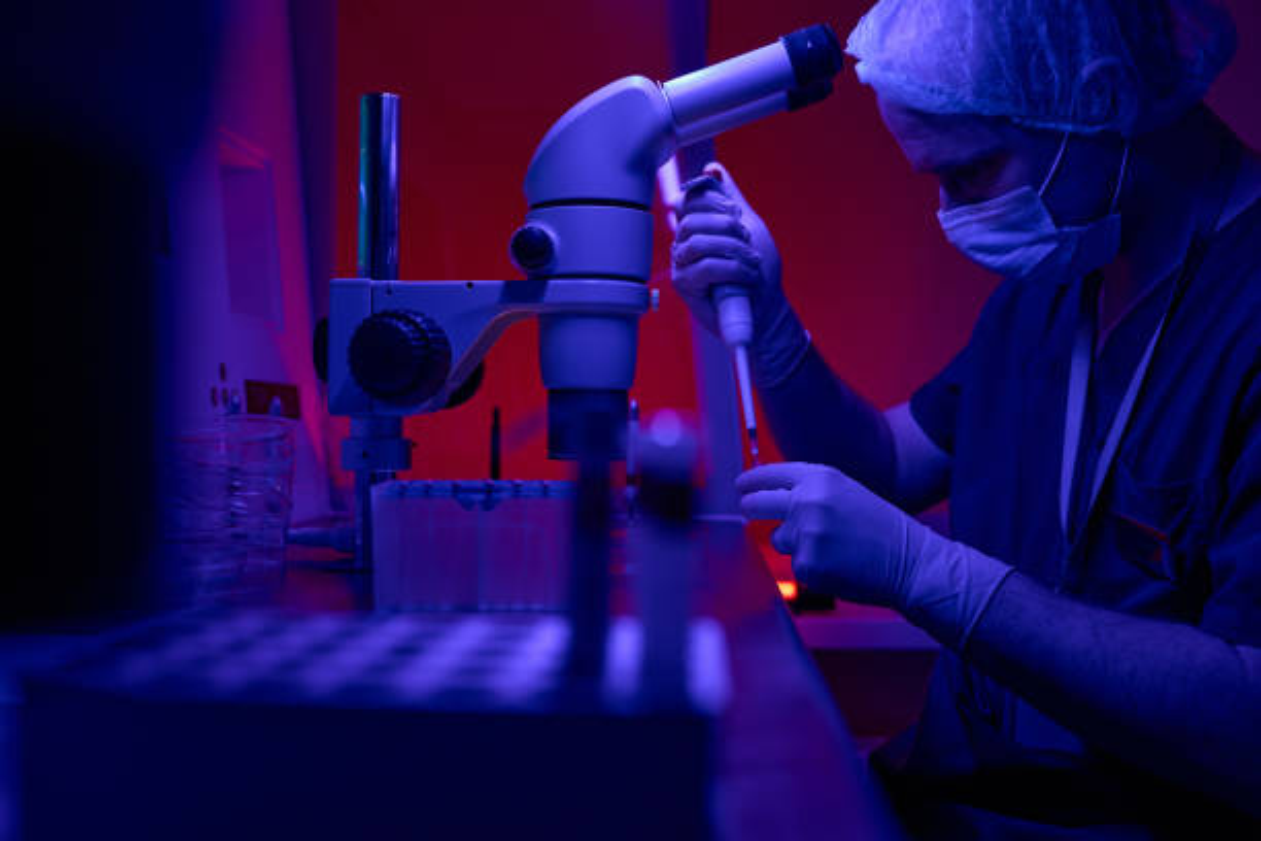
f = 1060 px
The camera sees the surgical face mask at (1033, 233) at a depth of 79.4cm.
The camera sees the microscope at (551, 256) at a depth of 67.0cm.
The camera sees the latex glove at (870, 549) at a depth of 70.8cm.
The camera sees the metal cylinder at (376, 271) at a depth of 74.8cm.
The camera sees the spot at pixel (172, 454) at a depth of 71.9cm.
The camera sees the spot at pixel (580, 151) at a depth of 68.6cm.
